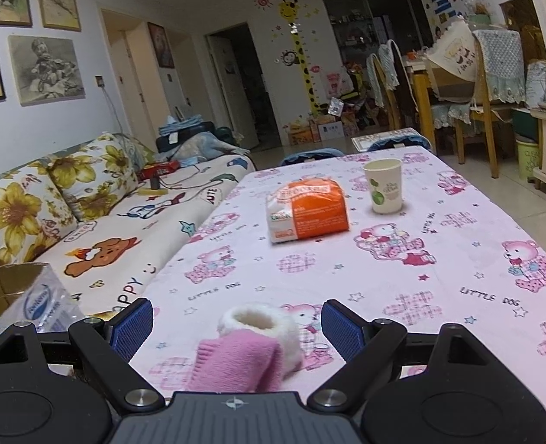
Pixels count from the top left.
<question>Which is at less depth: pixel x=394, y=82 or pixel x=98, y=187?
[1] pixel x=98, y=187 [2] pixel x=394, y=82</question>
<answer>1</answer>
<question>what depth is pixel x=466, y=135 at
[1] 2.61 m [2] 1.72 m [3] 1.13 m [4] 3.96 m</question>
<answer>2</answer>
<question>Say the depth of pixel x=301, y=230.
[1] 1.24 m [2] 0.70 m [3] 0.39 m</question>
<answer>3</answer>
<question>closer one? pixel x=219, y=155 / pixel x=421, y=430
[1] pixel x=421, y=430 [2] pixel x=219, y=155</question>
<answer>1</answer>
